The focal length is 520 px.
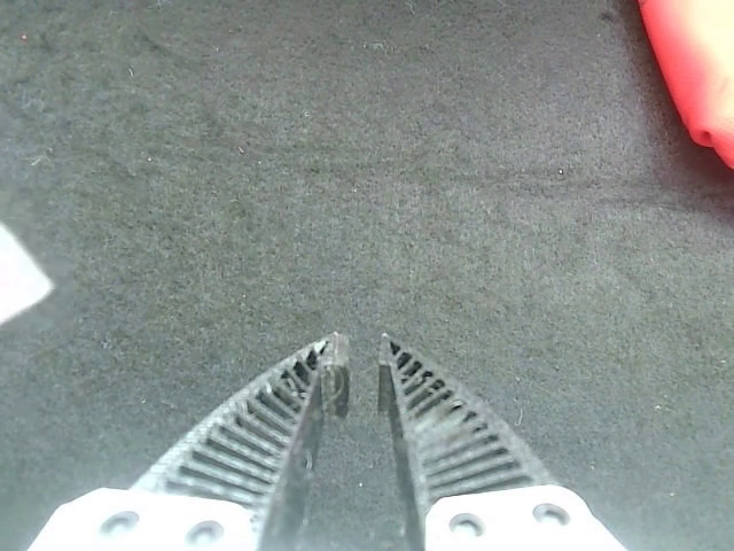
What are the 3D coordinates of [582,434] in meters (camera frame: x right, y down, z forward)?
(0.069, 0.052, 0.163)

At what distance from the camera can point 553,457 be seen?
0.16m

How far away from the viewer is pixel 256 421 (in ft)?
0.32

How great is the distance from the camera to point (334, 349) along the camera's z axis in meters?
0.12

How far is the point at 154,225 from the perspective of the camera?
7.36 inches

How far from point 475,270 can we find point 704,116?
102 mm

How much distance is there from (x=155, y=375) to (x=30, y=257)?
0.06 metres

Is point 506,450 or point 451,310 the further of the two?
point 451,310

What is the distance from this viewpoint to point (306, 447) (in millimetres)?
106

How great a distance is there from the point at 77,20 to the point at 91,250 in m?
0.11

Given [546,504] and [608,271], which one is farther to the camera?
[608,271]

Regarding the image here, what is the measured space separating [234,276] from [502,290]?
0.09m

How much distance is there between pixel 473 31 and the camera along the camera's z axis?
22.5 centimetres

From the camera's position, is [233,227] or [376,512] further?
[233,227]

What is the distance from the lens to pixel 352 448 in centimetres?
15.9

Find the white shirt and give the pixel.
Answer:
(17, 281)

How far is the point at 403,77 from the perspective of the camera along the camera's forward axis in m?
0.21

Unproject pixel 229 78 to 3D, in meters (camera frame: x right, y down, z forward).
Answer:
(-0.054, -0.077, 0.213)
